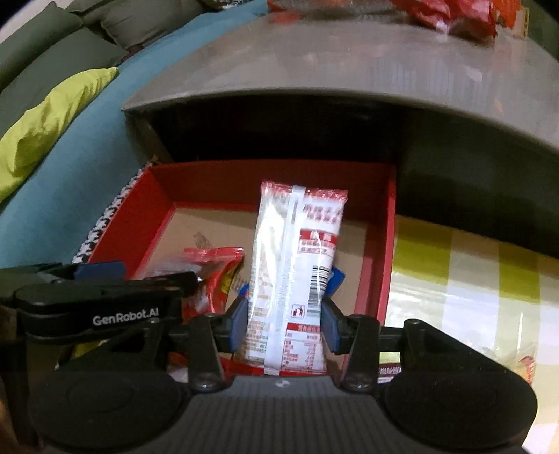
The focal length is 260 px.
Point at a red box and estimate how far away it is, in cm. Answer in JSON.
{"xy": [216, 185], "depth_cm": 28.4}
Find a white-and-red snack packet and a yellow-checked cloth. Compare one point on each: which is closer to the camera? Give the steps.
White-and-red snack packet: pixel (299, 221), depth ≈ 14.7 cm
Yellow-checked cloth: pixel (492, 293), depth ≈ 17.7 cm
Comparison: 14.7 < 17.7
Closer to the camera: white-and-red snack packet
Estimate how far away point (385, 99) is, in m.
0.130
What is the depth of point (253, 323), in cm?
14.2
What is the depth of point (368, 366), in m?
0.061
